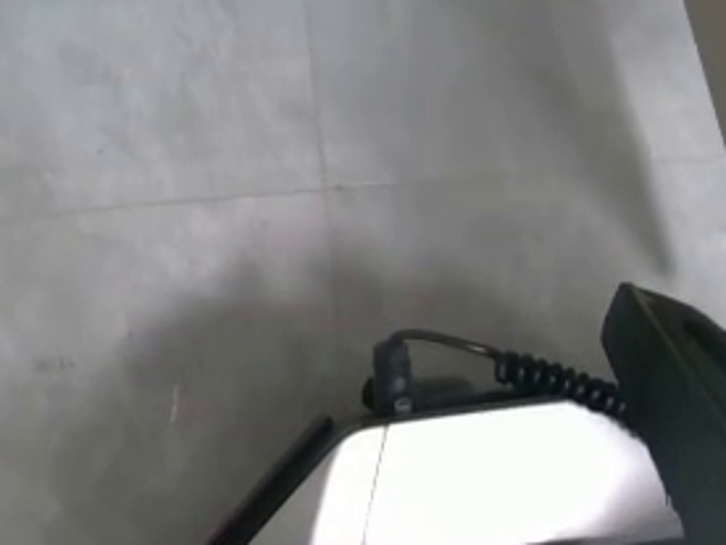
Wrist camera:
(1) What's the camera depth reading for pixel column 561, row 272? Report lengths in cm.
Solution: About 81.6 cm.
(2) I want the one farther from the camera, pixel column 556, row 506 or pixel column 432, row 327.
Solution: Pixel column 432, row 327.
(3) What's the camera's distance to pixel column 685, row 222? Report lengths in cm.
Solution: About 84.7 cm.
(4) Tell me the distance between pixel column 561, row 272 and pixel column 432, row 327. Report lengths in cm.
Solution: About 12.9 cm.
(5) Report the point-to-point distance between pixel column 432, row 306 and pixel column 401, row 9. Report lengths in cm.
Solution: About 25.8 cm.
